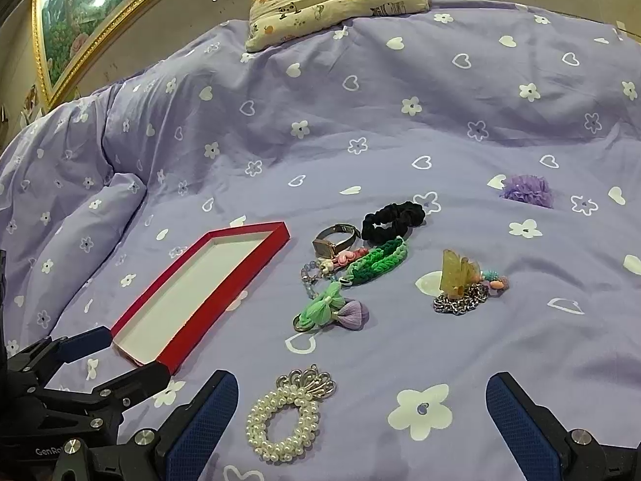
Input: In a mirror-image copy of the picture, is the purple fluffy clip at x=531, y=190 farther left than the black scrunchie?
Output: yes
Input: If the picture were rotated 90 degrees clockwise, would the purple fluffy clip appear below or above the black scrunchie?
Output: below
